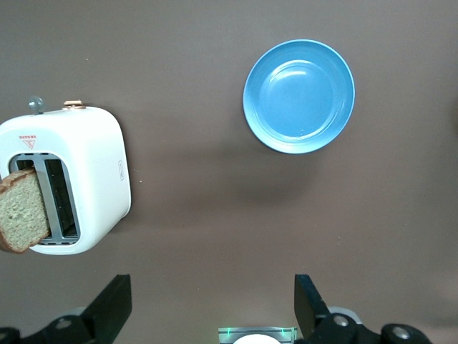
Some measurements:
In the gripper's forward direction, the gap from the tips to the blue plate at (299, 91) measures 14.3 inches.
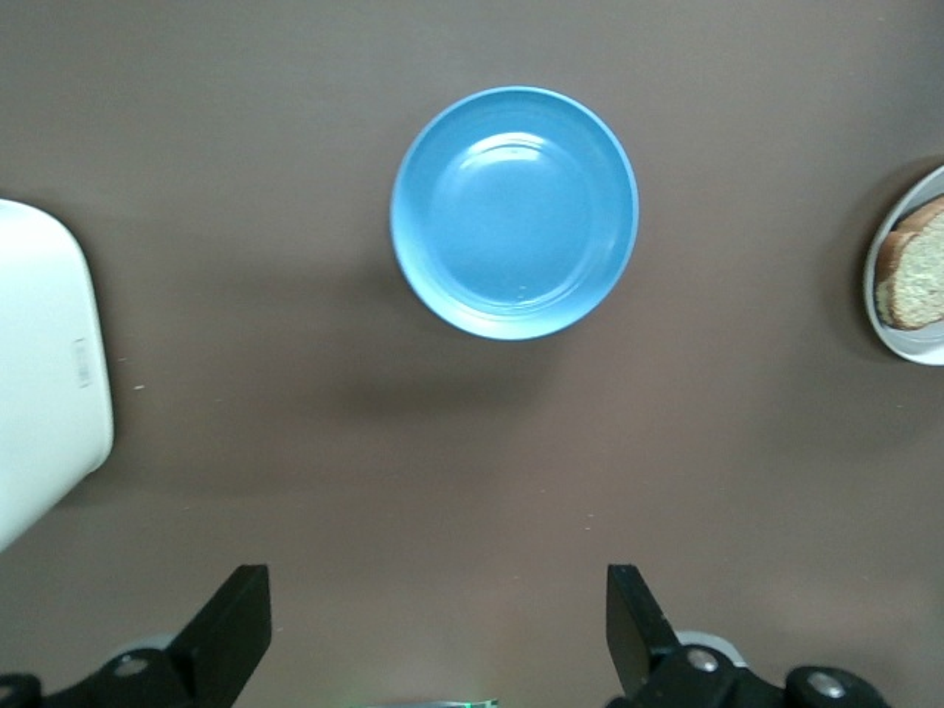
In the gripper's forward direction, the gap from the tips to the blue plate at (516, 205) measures 12.7 inches.
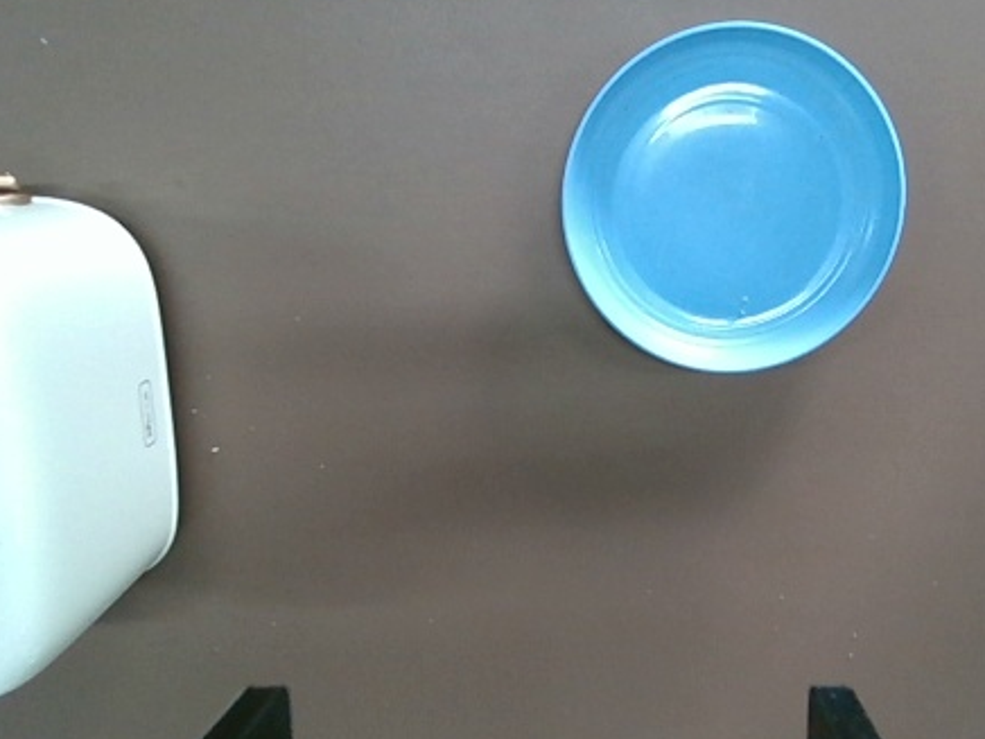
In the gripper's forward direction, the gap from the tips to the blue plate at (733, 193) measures 14.5 inches.
